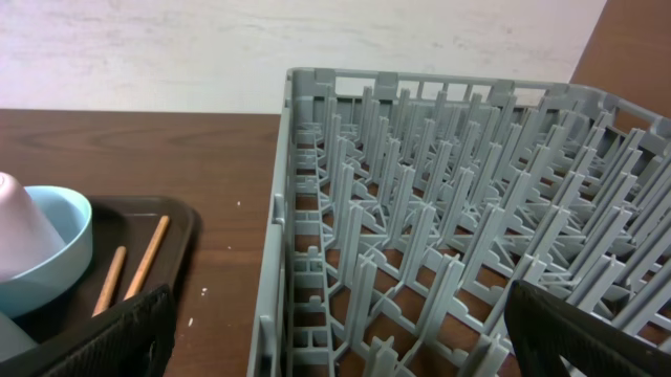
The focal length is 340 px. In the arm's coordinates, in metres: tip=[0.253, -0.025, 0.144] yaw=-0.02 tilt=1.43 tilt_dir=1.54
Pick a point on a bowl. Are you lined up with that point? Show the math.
Bowl: pixel (38, 284)
Where the gripper would land, going straight down: below the picture
Gap right in the picture ≈ -0.201 m
Gap up in the picture ≈ 0.101 m
Picture right, in the arm's axes = (cos(yaw), sin(yaw)) = (cos(-0.02), sin(-0.02)) = (1.000, -0.020)
Picture up, in the arm's axes = (-sin(yaw), cos(yaw)) = (0.020, 1.000)
Move = gap right × picture right + gap up × picture up = -0.201 × (1.000, -0.020) + 0.101 × (0.020, 1.000) = (-0.199, 0.105) m
New position = tip + move = (0.253, -0.025) + (-0.199, 0.105) = (0.054, 0.080) m
Distance to move = √((-0.199)² + 0.105²) = 0.225 m
Lined up (within 0.02 m)? 0.225 ≥ 0.02, so no
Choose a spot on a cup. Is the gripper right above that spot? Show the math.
Cup: pixel (31, 241)
Where the gripper would land, going straight down: below the picture
Gap right in the picture ≈ -0.203 m
Gap up in the picture ≈ 0.114 m
Picture right, in the arm's axes = (cos(yaw), sin(yaw)) = (cos(-0.02), sin(-0.02)) = (1.000, -0.020)
Picture up, in the arm's axes = (-sin(yaw), cos(yaw)) = (0.020, 1.000)
Move = gap right × picture right + gap up × picture up = -0.203 × (1.000, -0.020) + 0.114 × (0.020, 1.000) = (-0.201, 0.118) m
New position = tip + move = (0.253, -0.025) + (-0.201, 0.118) = (0.052, 0.093) m
Distance to move = √((-0.201)² + 0.118²) = 0.233 m
Lined up (within 0.02 m)? 0.233 ≥ 0.02, so no
